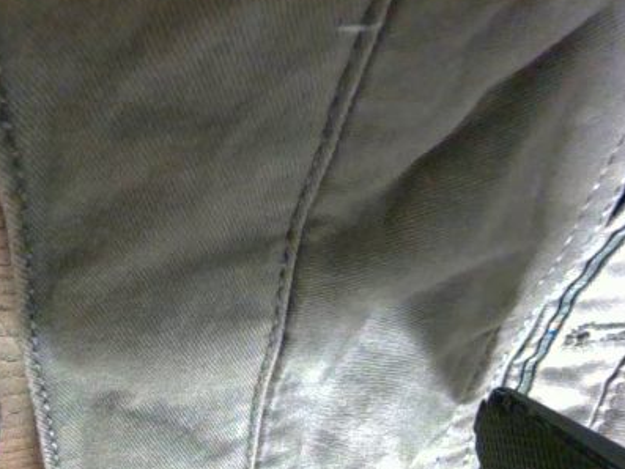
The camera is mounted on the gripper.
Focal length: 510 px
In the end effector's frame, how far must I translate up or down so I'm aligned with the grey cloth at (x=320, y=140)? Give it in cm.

up: 5.0 cm

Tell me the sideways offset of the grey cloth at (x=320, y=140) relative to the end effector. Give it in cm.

right: 1.4 cm

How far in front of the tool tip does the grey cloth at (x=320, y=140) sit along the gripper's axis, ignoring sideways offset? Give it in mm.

9 mm

